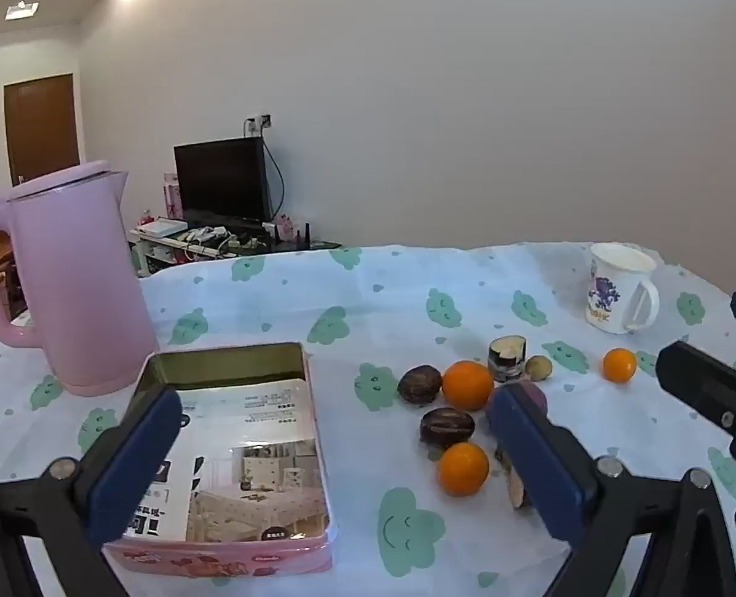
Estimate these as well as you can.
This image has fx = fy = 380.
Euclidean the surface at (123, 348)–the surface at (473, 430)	0.343 m
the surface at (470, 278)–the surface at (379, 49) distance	1.287 m
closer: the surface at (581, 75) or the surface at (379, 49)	the surface at (581, 75)
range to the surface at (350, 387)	0.352 m
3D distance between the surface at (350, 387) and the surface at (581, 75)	1.315 m
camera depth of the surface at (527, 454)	0.088 m
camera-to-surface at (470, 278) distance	0.500 m
